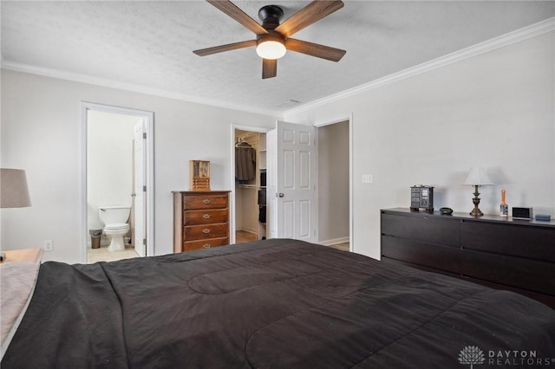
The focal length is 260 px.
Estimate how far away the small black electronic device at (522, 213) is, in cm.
217.4
